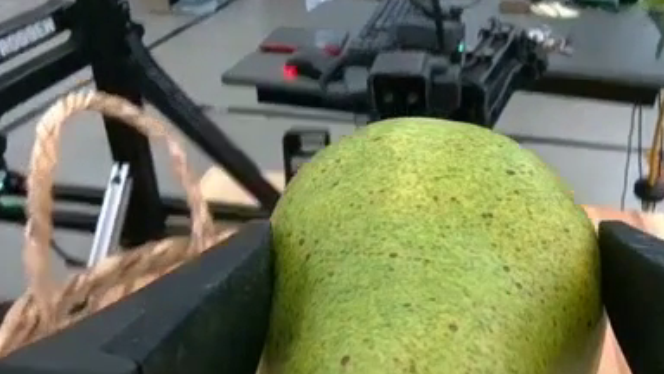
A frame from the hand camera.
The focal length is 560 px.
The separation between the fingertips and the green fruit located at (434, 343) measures 3.2 centimeters.
